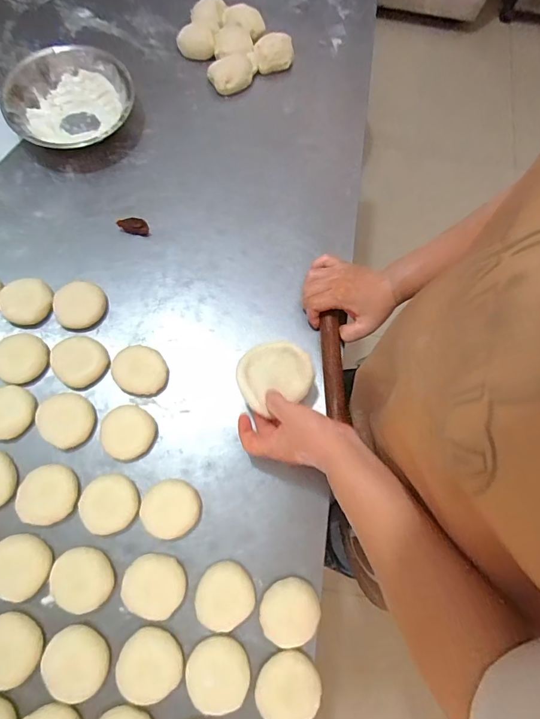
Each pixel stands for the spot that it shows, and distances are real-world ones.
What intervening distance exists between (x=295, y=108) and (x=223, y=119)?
124 millimetres

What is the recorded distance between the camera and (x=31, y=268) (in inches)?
23.40

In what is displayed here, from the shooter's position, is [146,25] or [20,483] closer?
[20,483]

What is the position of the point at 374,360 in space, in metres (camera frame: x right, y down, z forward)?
(0.105, 0.001, 0.433)

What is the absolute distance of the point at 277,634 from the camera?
1.558ft

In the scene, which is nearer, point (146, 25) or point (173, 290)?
point (173, 290)

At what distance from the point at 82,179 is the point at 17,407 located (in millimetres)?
363

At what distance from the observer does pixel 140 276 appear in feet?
1.98

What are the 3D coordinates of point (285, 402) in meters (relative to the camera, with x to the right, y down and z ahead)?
(0.016, 0.047, 0.462)

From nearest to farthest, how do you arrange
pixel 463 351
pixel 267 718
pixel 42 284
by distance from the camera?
pixel 463 351
pixel 267 718
pixel 42 284

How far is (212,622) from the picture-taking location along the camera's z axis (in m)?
0.47

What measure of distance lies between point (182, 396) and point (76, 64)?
57.8 cm

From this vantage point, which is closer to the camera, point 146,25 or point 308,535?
point 308,535

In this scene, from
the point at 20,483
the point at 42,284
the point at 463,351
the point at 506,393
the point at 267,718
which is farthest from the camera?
the point at 42,284

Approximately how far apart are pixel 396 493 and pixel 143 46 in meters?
0.82

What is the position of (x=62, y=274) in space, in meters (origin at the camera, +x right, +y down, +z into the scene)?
(-0.306, -0.125, 0.599)

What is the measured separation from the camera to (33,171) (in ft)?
2.08

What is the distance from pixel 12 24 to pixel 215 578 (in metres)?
0.96

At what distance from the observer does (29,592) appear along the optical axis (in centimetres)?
47.2

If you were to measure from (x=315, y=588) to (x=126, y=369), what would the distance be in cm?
35.4

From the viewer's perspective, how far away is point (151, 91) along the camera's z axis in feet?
2.26

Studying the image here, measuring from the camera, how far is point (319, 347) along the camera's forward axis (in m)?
0.59

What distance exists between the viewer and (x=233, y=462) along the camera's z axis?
539mm
